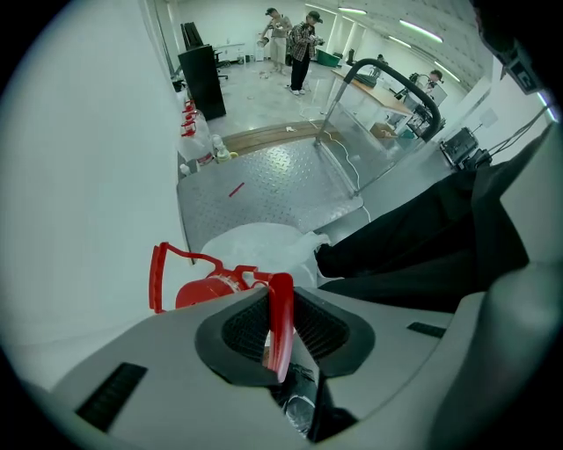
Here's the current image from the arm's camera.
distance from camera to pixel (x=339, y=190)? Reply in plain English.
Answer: Around 32.0 in.
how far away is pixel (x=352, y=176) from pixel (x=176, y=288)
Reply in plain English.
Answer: Roughly 57.6 in in a straight line.
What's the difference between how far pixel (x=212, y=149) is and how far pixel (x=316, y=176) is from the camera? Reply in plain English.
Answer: 9.6 in behind.
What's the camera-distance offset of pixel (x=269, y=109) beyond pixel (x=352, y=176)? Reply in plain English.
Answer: 29.2 in, approximately.
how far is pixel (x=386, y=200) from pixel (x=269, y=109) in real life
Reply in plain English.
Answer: ~88.9 in
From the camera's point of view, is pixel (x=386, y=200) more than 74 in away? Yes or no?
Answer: No.
